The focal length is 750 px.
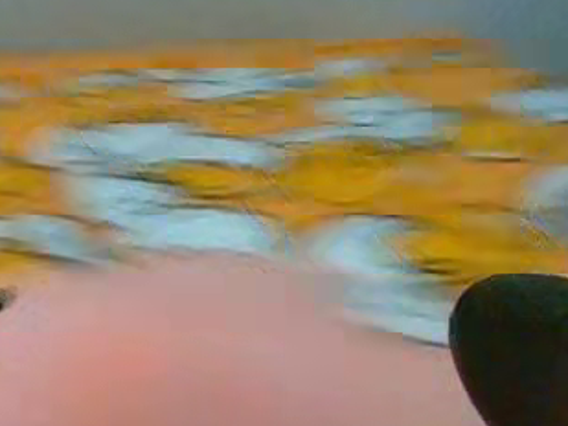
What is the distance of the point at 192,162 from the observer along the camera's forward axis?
75.9 cm

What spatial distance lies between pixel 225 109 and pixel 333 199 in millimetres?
293

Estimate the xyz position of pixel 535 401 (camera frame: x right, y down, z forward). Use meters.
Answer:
(0.029, 0.022, 0.091)

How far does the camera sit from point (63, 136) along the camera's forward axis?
0.825m

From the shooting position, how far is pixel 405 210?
64.8 cm

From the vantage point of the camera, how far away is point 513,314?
3.75 inches

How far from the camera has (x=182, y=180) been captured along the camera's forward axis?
0.715 metres

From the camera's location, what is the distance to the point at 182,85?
3.303 feet

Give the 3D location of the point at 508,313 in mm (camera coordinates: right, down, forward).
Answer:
(27, 12, 96)

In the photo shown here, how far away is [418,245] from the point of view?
582 mm

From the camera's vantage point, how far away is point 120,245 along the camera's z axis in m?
0.580

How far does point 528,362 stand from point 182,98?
89.2 centimetres

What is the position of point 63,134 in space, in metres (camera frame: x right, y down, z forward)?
(-0.250, -0.089, 0.825)

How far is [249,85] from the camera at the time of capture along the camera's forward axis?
1.008 meters
